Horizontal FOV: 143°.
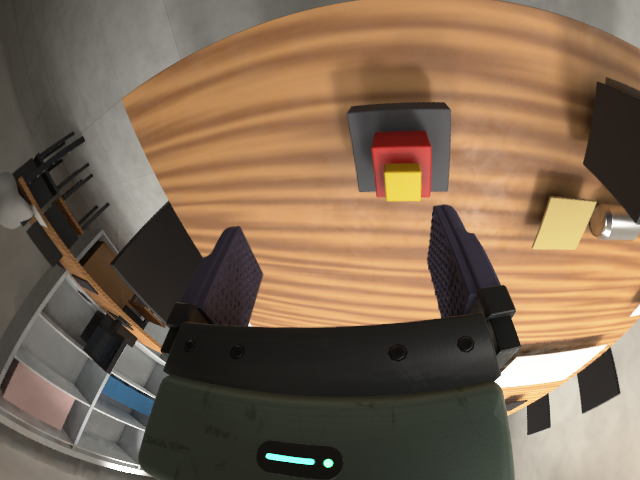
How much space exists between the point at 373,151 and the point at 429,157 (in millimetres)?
56

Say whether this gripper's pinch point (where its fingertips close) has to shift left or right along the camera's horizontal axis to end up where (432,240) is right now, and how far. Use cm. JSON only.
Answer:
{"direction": "right", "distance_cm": 4.6}

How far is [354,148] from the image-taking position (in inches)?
11.69

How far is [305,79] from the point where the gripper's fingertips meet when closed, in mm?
299

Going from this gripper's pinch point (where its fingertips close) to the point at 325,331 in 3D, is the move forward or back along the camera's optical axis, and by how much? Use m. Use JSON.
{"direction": "back", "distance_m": 0.065}

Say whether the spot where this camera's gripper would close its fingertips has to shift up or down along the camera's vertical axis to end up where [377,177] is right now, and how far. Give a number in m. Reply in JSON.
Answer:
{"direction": "up", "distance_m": 0.067}

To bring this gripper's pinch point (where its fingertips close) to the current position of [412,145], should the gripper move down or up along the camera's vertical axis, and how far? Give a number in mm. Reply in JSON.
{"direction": "up", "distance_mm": 93}

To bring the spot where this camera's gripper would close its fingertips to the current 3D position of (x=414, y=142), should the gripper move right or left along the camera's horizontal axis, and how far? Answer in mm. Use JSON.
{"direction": "right", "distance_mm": 85}

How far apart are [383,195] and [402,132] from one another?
0.075 meters

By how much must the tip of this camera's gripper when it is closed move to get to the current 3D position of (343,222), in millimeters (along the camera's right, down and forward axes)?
(35, -35, 350)

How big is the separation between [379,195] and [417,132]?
84 mm

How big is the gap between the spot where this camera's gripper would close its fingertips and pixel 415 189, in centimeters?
14.2

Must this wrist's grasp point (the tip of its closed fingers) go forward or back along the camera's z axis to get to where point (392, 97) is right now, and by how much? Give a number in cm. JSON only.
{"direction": "forward", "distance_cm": 17.6}

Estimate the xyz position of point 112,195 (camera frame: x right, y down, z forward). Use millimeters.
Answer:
(-2008, -431, 1889)

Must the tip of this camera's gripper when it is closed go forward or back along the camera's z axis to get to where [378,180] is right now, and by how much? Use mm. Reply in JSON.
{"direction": "forward", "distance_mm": 129}

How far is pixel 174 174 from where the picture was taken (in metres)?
0.505

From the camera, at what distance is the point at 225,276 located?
11.0cm

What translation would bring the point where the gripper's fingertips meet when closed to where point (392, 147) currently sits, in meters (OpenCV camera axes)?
(0.061, -0.092, 0.100)

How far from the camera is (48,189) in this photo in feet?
4.220

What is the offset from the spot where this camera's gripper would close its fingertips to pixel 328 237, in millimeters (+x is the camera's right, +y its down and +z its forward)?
(8, -7, 386)
